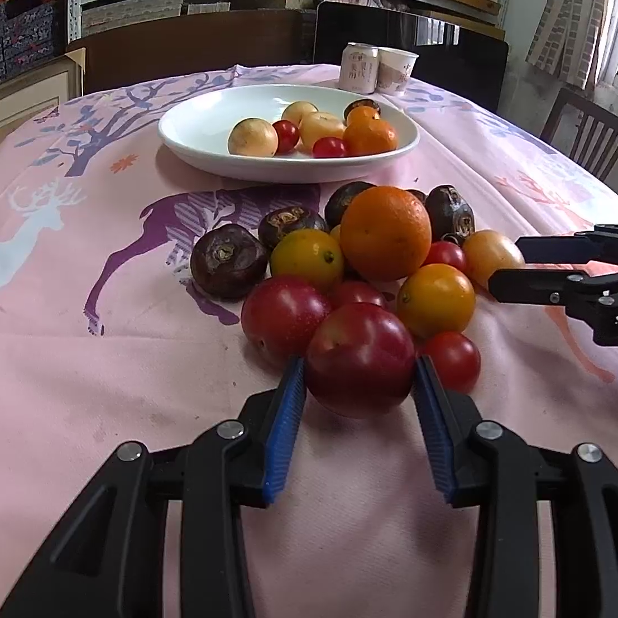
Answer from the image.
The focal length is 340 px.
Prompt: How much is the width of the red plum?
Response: 3.7 cm.

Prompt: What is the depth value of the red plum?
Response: 10.7 cm.

